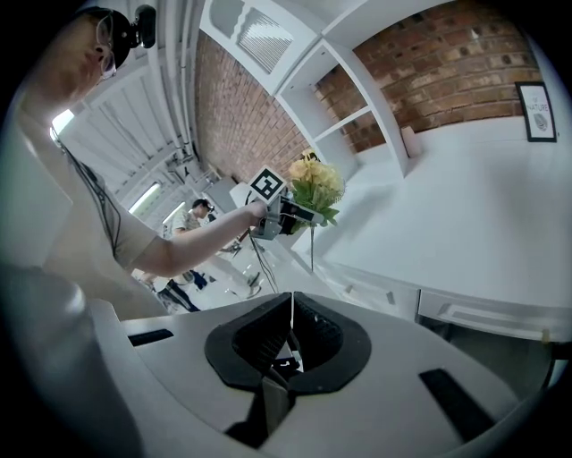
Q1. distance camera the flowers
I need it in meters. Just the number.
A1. 0.30

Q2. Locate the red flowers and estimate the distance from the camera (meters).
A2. not in the image

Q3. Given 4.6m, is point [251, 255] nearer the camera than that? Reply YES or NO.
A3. YES

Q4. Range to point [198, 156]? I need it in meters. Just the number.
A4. 2.57

